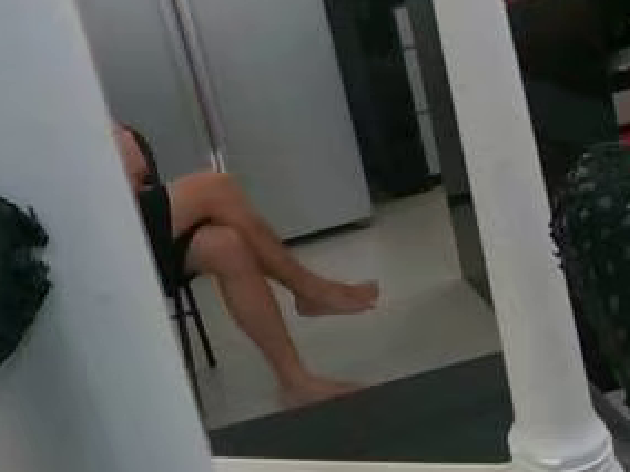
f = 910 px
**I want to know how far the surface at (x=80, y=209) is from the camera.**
3.8 in

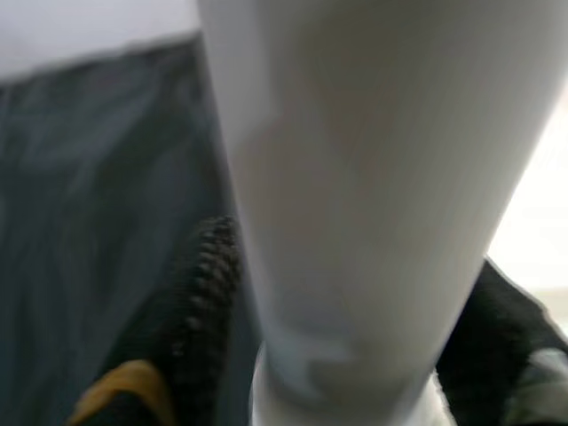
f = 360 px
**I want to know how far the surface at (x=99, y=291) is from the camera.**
7.7 in

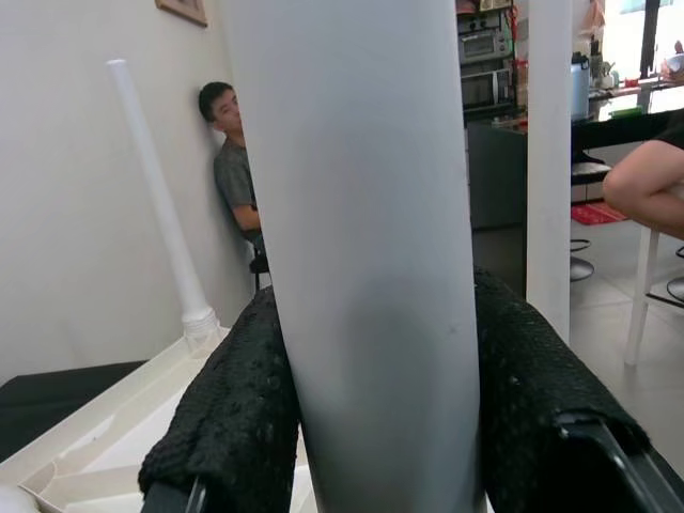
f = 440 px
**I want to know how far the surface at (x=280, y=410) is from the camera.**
2.5 in

